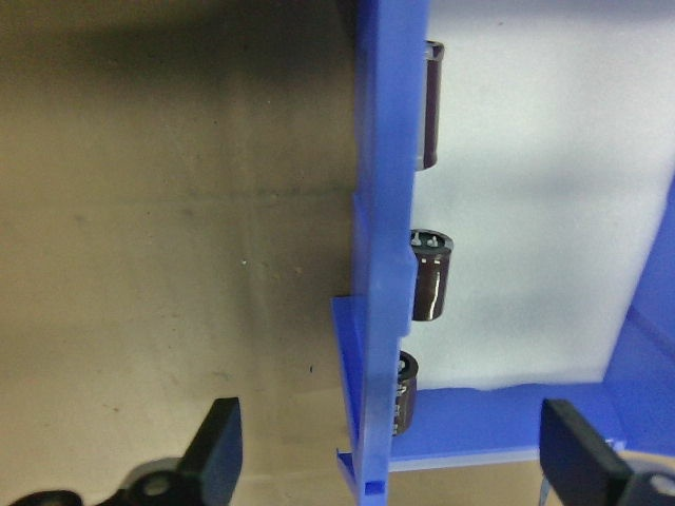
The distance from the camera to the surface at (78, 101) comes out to 24 cm.
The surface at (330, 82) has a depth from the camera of 24 cm.
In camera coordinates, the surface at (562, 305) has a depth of 31 cm.
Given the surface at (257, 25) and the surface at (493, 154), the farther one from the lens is the surface at (493, 154).
